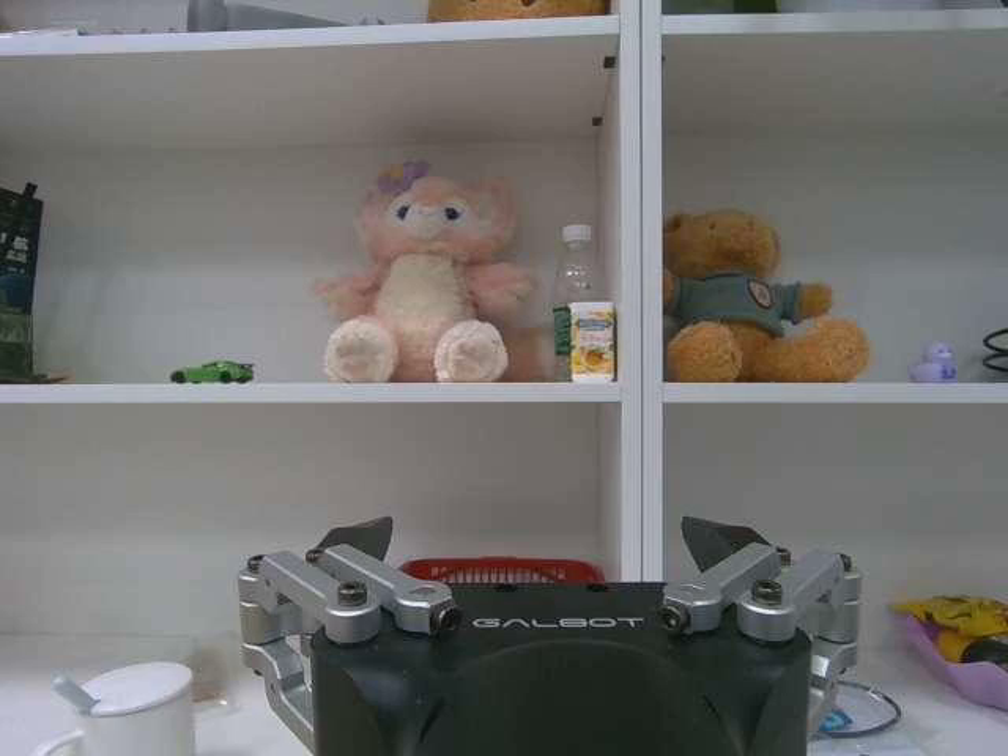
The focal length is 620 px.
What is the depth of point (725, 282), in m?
0.697
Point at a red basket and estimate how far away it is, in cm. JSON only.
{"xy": [492, 570], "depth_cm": 80.4}
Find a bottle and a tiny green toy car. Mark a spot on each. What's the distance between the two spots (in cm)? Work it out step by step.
Bottle: at (578, 284), depth: about 68.8 cm
Tiny green toy car: at (222, 370), depth: about 63.6 cm
Difference across the image: about 38.5 cm
Depth difference = 68.8 - 63.6 = 5.2 cm
Distance = sqrt(difference across the image^2 + depth difference^2) = sqrt(38.5^2 + 5.2^2) = 38.8 cm
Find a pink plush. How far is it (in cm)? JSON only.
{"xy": [421, 315], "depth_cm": 67.5}
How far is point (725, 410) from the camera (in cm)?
81.0
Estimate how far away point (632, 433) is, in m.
0.578
